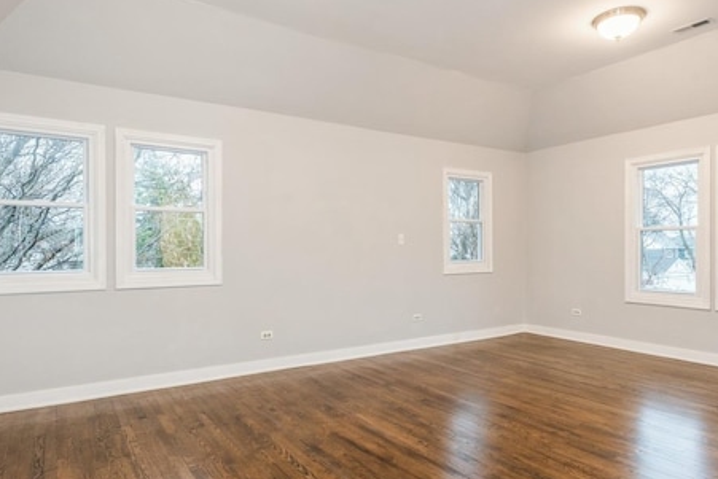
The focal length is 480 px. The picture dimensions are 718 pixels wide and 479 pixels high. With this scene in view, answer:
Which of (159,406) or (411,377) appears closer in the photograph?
(159,406)

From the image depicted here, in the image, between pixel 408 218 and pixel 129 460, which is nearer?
pixel 129 460

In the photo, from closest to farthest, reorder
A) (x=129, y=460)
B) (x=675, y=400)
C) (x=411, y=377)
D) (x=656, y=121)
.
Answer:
(x=129, y=460) → (x=675, y=400) → (x=411, y=377) → (x=656, y=121)

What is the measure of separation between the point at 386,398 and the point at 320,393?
58 cm

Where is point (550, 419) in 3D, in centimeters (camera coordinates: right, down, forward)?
(139, 130, 338)

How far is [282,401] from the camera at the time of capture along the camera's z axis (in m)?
3.88

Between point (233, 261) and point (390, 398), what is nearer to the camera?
point (390, 398)

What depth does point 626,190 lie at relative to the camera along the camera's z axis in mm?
5775

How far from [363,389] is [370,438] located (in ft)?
3.65

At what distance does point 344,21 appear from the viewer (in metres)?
4.11

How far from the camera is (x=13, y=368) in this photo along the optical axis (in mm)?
3765

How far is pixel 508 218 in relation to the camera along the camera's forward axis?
6.80 m

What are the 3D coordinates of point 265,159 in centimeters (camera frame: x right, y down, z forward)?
(-94, -80, 494)

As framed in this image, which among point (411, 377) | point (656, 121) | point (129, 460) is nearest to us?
point (129, 460)

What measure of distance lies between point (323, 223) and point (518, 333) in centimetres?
342

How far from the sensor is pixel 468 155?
6.42 meters

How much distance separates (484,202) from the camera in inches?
261

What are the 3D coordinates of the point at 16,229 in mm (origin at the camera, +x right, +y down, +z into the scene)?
(-2703, -69, 3915)

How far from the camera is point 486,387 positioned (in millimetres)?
4203

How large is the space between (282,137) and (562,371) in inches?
146

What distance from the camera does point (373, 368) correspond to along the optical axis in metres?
4.93

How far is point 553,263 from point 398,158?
8.84 feet

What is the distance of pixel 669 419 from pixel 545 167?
413 centimetres
